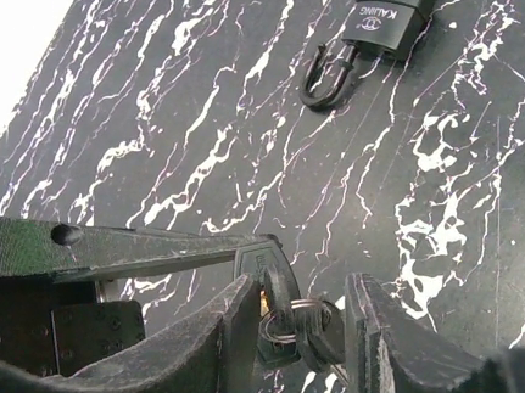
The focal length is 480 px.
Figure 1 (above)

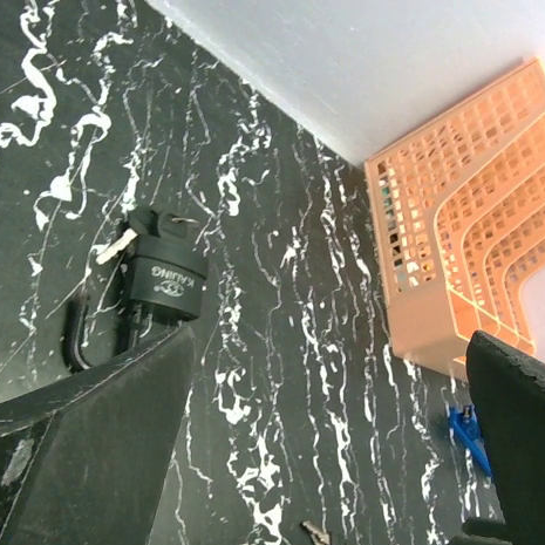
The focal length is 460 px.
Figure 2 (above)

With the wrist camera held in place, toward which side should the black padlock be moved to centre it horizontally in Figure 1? left
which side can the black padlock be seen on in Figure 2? left
